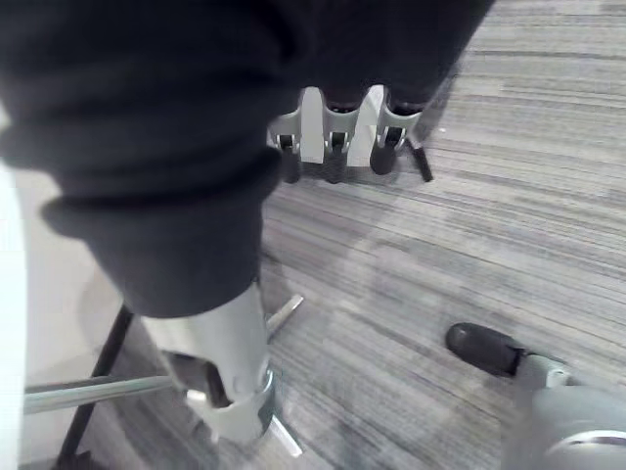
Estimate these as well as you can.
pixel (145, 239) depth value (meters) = 0.045
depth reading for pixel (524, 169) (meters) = 0.559
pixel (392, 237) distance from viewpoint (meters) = 0.643
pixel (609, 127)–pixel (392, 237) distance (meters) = 0.418
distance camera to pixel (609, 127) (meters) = 0.512
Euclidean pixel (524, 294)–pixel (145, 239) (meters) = 0.630
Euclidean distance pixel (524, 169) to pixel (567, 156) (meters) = 0.069
